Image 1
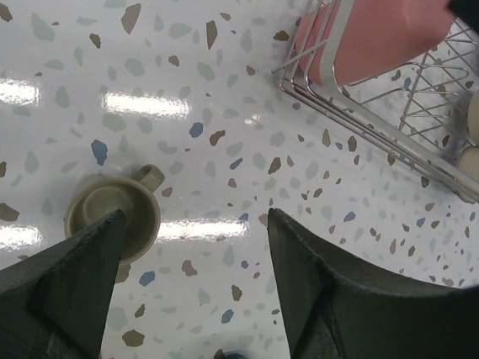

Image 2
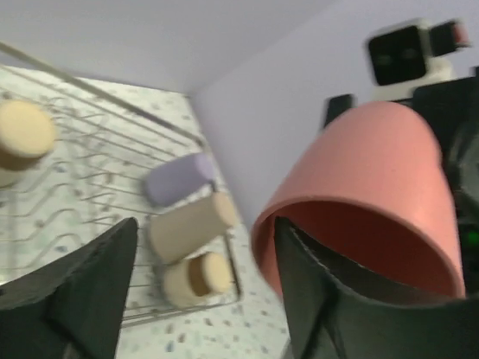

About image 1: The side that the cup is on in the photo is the left.
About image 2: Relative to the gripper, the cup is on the right.
